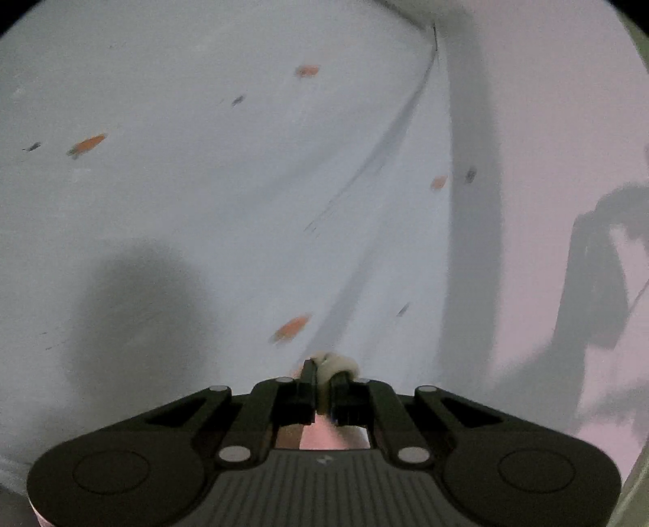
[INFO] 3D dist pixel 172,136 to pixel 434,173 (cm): 63
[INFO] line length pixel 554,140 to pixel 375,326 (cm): 65
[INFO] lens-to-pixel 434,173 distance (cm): 74
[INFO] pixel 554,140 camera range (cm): 53
